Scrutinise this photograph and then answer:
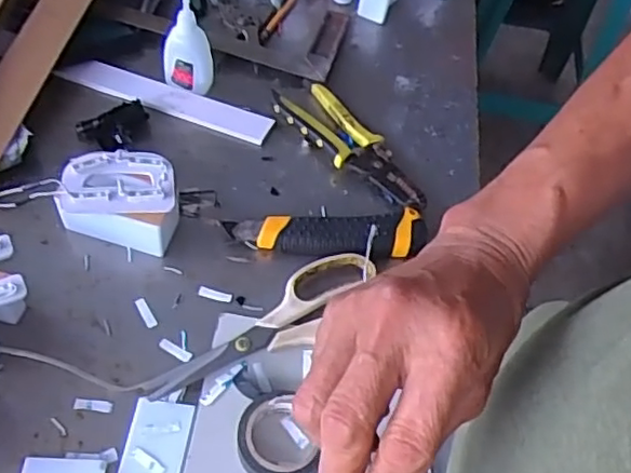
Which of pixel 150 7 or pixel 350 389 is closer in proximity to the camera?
pixel 350 389

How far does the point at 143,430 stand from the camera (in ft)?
1.444

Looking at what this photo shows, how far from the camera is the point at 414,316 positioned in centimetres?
25.8

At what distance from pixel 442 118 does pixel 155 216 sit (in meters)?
0.305

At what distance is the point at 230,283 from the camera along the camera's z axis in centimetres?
51.6

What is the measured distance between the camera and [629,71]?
34.4 centimetres

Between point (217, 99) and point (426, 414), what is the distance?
1.415 feet

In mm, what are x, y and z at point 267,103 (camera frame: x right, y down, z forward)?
(-45, -124, 617)

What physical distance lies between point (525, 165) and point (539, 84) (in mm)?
1683

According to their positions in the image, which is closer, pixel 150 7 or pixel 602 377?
pixel 602 377

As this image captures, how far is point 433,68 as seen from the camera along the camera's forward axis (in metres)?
0.688

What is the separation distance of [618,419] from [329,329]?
11.5 centimetres

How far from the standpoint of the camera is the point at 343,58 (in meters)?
0.679

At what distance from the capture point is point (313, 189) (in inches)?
22.86

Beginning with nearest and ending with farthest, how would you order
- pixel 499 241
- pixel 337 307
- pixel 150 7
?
pixel 337 307
pixel 499 241
pixel 150 7

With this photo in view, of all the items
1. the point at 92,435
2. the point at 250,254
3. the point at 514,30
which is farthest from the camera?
the point at 514,30

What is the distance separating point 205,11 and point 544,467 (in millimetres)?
578

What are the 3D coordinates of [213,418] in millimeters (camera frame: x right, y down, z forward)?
(-69, 123, 450)

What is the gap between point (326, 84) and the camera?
0.638m

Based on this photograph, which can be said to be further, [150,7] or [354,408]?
[150,7]

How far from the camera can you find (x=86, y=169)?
502 millimetres

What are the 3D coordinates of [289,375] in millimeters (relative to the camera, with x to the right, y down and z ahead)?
(-19, 99, 476)

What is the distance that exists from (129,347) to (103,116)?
0.221 meters
